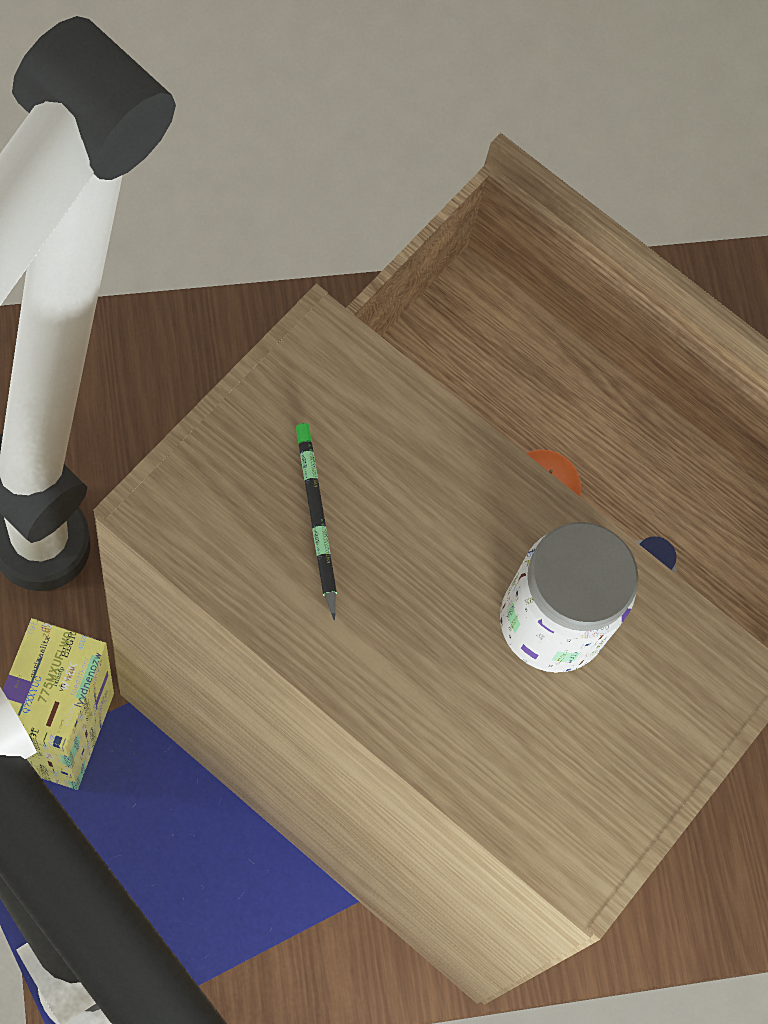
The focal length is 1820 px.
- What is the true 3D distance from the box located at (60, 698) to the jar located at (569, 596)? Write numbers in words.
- Fifty-four centimetres
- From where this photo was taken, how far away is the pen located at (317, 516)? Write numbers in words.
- One hundred twenty-four centimetres
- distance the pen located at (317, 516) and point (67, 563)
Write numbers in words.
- Fifty-two centimetres
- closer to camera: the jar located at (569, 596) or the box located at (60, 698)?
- The jar
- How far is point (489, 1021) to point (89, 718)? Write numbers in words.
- One hundred ten centimetres
